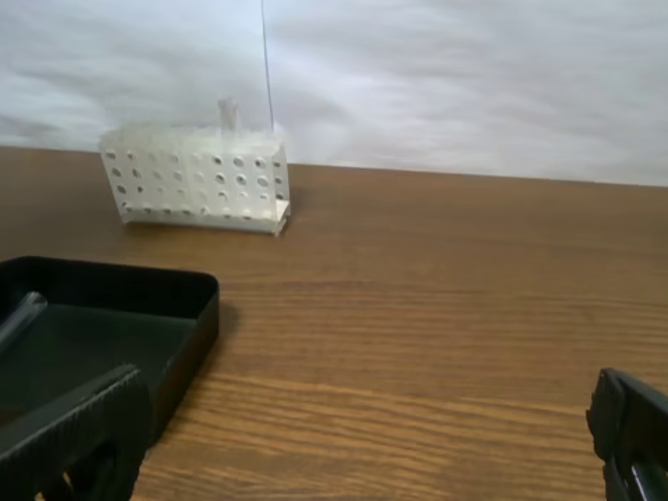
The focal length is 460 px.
The separation between the fingertips and the black tray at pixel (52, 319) measures 36 cm.
